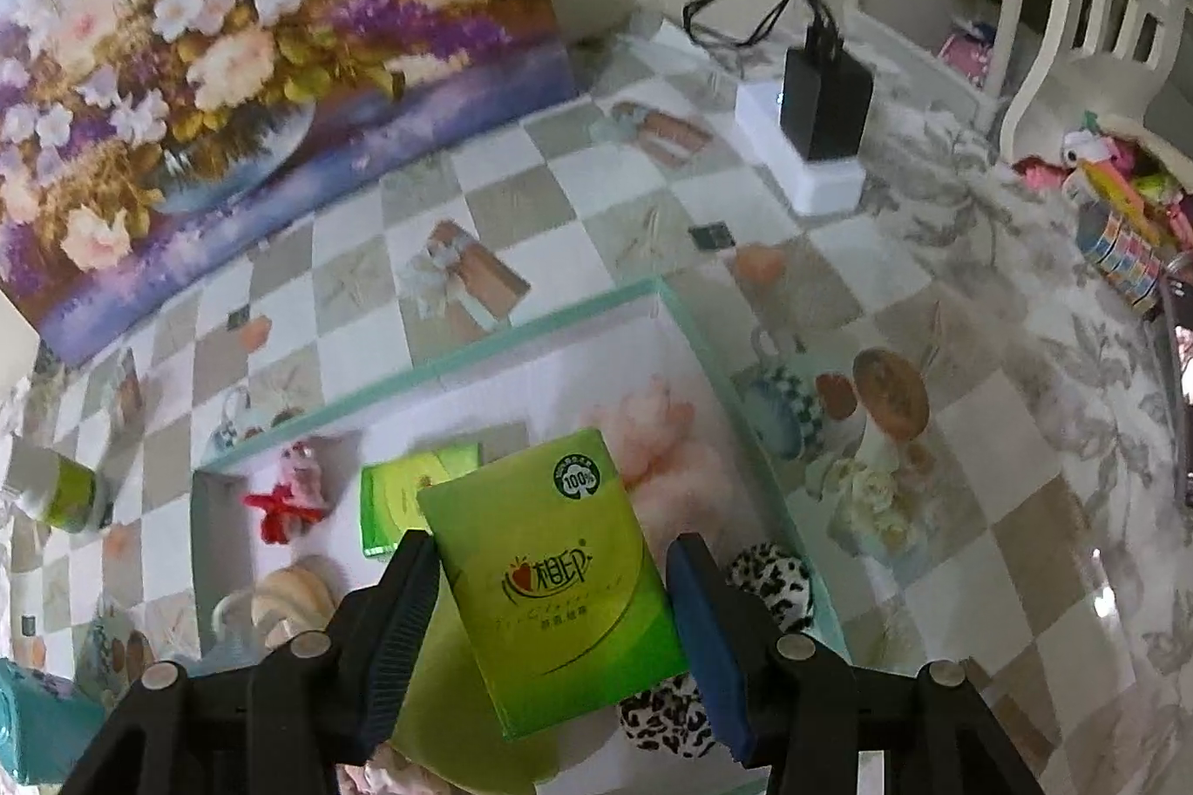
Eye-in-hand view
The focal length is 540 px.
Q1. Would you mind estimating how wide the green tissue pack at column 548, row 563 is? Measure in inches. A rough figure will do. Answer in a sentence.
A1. The real width of the green tissue pack at column 548, row 563 is roughly 2 in.

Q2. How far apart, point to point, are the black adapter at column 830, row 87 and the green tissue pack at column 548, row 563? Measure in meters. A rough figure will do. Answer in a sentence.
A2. Between the black adapter at column 830, row 87 and the green tissue pack at column 548, row 563, the distance is 0.28 m.

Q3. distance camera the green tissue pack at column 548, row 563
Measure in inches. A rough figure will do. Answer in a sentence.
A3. In this image, the depth of the green tissue pack at column 548, row 563 is roughly 5 in.

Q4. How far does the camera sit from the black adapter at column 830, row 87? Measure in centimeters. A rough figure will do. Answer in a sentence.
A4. The range from the camera to the black adapter at column 830, row 87 is 22 cm.

